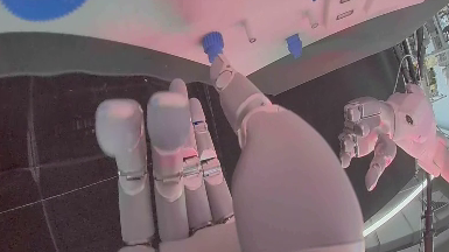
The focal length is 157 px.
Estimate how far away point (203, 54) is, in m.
0.178
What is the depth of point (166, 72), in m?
0.187
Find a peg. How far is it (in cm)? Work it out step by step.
Location: (213, 43)
Endpoints: (204, 50), (223, 42)
Size in the image = sqrt((223 - 204)^2 + (50 - 42)^2) = 21 px
Physical size: about 2.0 cm
Distance from the camera = focal length * physical size / size in the image = 157 * 2.0 / 21 = 15.0 cm
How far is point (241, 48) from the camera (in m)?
0.196
